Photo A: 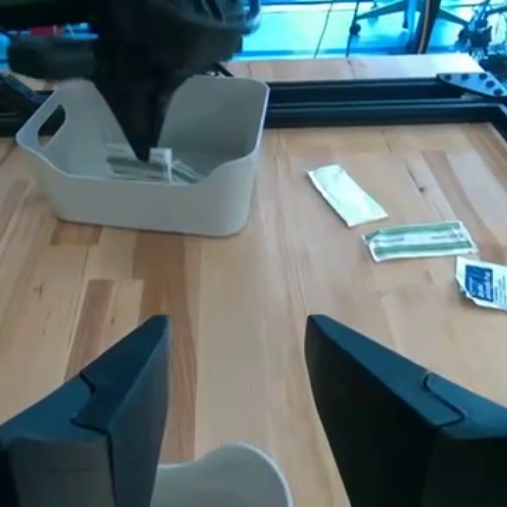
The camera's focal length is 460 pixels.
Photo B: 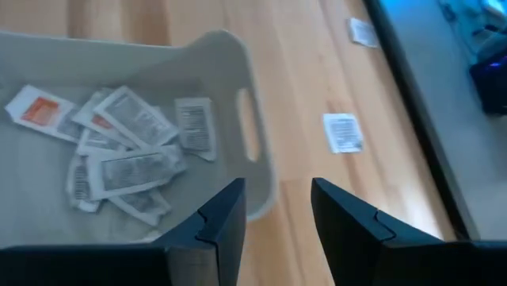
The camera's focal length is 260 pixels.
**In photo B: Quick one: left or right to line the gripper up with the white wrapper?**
left

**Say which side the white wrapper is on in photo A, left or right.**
right

